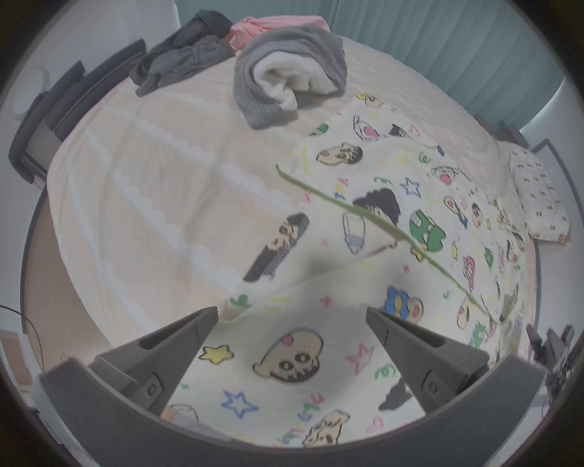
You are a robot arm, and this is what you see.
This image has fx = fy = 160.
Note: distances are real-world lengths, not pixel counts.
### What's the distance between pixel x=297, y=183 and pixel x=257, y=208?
4 cm

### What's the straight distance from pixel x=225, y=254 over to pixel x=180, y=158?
12 cm

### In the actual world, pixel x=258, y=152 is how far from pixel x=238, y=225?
8 cm

